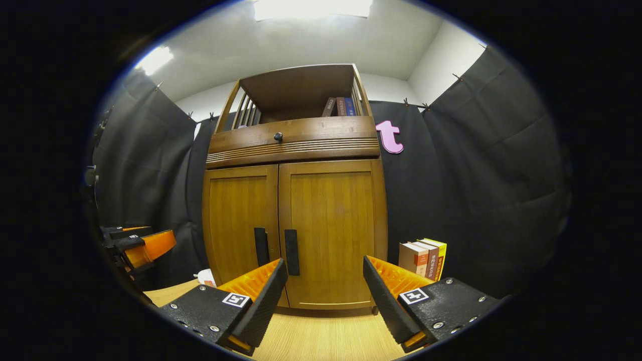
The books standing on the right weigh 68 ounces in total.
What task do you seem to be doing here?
Possibly opening the cabinet or putting books away.
For this image, determine the depth of the surface at [193, 241].
32.9 in or so.
Compared with the surface at [346, 114], is the cabinet seen at [296, 210] farther from the camera?
No
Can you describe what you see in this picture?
A brown wooden cabinet with two closed doors and an open top shelf stands on a light wooden surface in front of black curtains, with some books to its right and orange and black gripper fingers in the foreground.
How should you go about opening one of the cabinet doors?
Grip its black handle and pull gently.
The surface at [383, 276] — depth?
About 4.0 in.
What is the depth value of the surface at [225, 168]?
I'd estimate 18.0 in.
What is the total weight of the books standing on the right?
They weigh 68 ounces in total.
